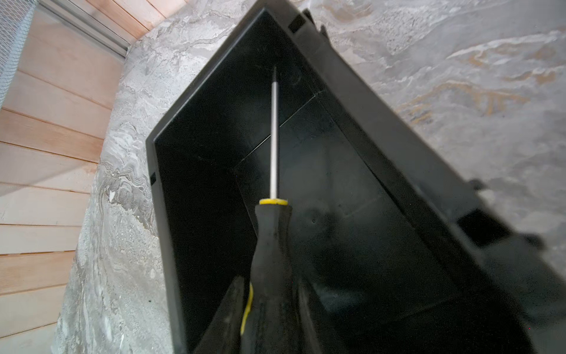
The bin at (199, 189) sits 138 mm from the camera.
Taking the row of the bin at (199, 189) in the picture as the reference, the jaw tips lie below it.
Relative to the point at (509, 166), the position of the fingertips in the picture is lower.
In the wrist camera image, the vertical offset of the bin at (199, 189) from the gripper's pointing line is 16 mm up.
